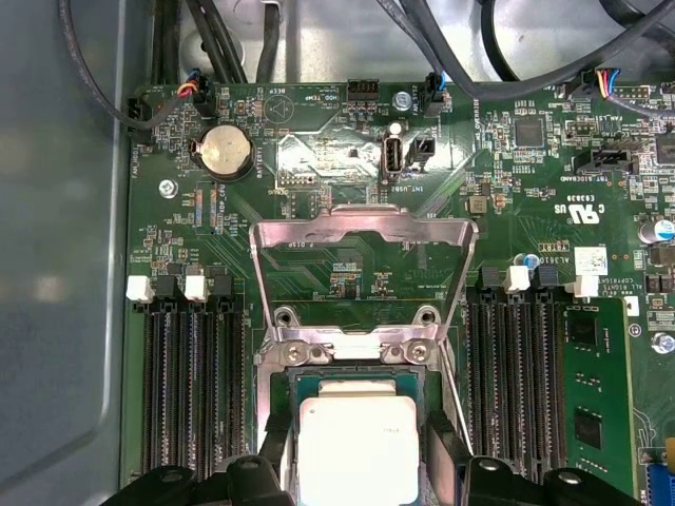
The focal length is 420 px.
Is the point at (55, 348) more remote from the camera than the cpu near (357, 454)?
No.
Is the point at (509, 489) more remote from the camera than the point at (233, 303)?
No.
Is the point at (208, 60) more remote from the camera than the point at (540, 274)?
Yes.
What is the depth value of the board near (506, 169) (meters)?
0.169
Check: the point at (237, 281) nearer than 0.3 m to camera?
Yes.
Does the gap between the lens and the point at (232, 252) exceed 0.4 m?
No.
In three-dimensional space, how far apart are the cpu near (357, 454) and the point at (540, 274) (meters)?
0.091
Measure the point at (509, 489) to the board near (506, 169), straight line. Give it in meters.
0.120
